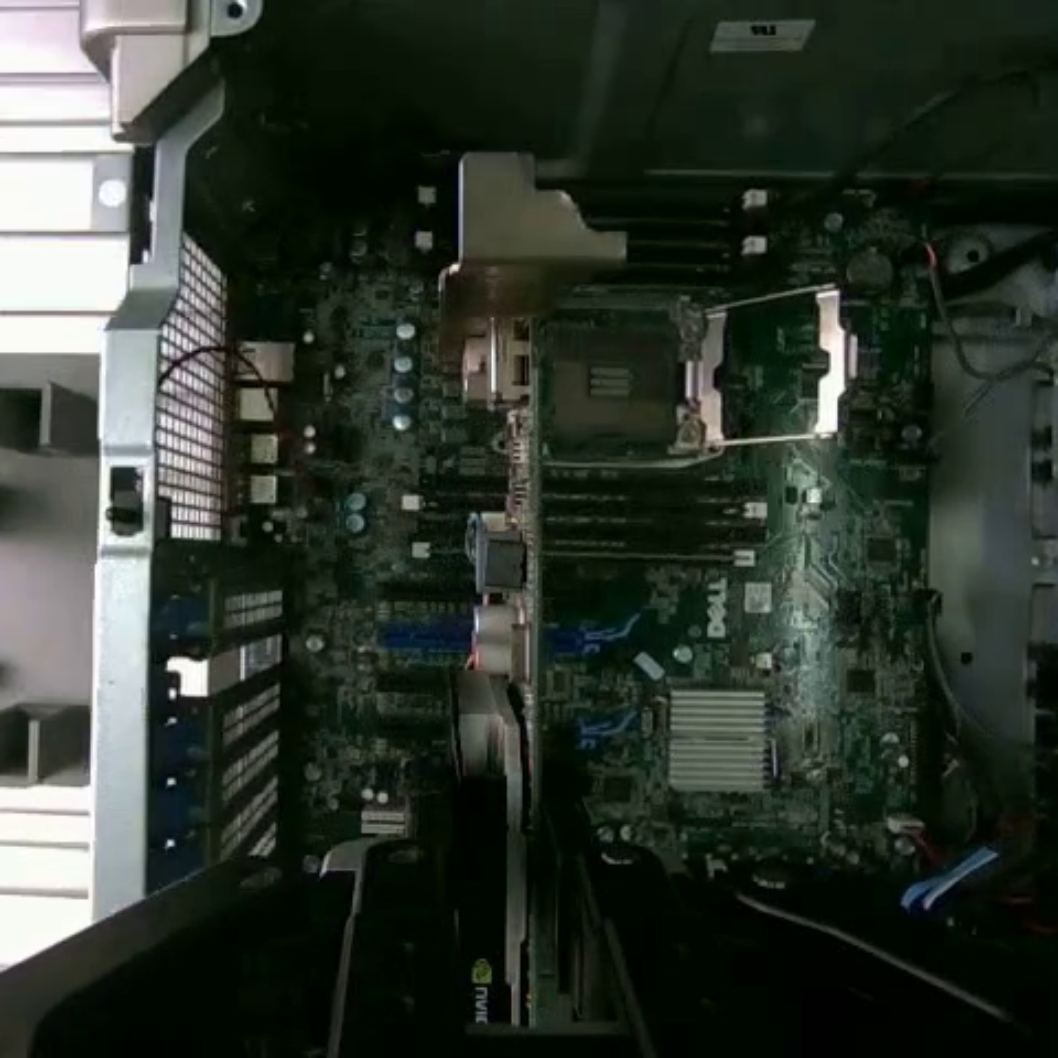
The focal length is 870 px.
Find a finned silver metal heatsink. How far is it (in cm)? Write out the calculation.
Position in the image: (717, 726)
Opposite edges: (717, 691), (717, 790)
Span in the image = 790 - 691 = 99 px
Real span: about 4.4 cm
Distance = focal length * real span / span in the image = 870 * 4.4 / 99 = 38.7 cm
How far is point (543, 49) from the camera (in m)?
0.29
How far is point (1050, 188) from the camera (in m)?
0.38
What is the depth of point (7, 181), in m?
0.43
